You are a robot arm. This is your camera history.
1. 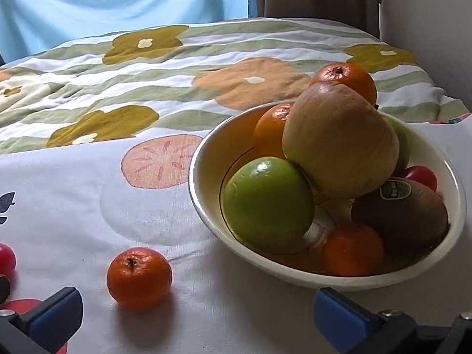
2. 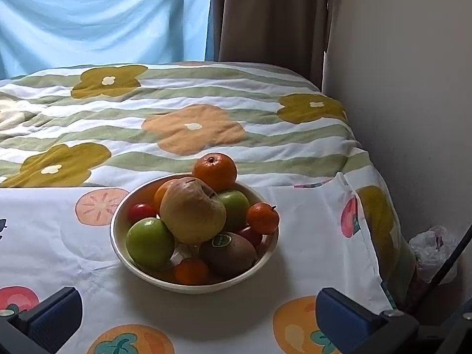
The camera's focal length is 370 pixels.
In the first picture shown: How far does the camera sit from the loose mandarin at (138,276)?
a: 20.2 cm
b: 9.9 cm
a
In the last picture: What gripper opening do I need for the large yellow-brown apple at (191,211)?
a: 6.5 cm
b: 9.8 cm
a
